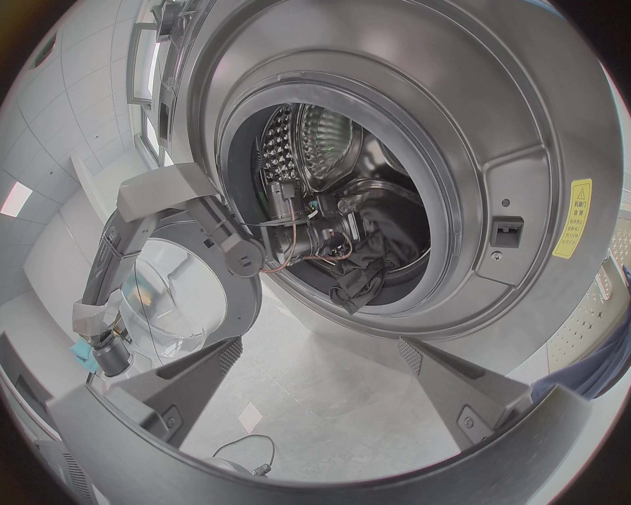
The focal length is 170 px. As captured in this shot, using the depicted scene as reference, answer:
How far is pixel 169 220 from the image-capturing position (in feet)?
0.85

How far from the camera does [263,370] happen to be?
1.879 ft

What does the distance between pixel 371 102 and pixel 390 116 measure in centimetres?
1.4

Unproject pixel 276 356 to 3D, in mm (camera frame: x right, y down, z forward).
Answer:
(-155, 417, 604)

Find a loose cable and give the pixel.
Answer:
(273,451)

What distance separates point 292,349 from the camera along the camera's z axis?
0.61m

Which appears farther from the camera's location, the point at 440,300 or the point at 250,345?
the point at 250,345

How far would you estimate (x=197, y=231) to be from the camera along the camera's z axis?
28.5 cm

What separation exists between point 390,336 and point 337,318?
119 millimetres

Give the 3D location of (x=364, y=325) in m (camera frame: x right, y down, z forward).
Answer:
(0.090, 0.135, 0.292)

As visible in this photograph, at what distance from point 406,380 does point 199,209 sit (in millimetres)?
585

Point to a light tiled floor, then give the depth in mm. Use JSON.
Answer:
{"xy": [316, 394], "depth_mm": 431}

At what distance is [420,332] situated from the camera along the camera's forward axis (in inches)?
8.19

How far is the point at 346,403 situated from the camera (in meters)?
0.38

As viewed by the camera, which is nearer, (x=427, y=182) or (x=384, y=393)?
(x=427, y=182)

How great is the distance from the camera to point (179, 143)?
0.22 m

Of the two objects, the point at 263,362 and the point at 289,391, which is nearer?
the point at 289,391

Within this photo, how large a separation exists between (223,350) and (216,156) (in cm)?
23.0

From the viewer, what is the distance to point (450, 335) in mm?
166
